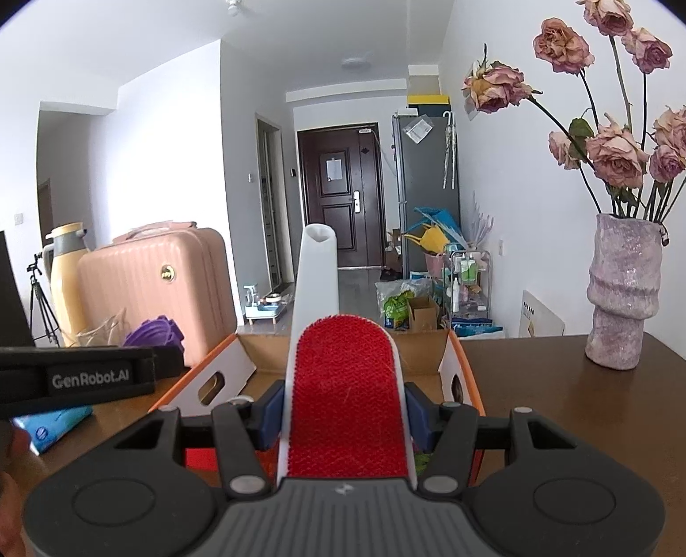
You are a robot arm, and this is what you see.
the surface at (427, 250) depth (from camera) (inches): 105.2
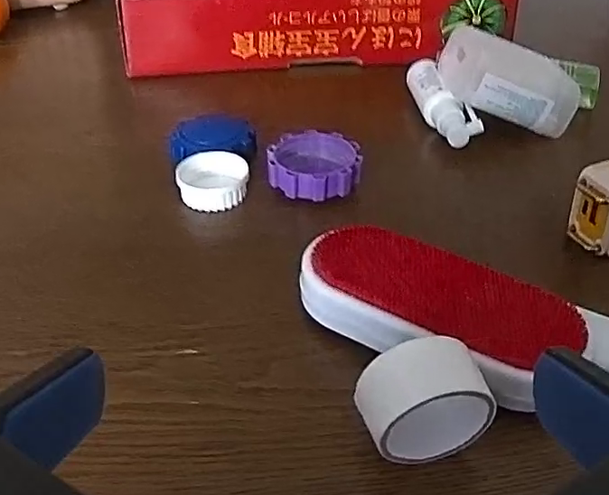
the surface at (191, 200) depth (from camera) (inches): 14.6
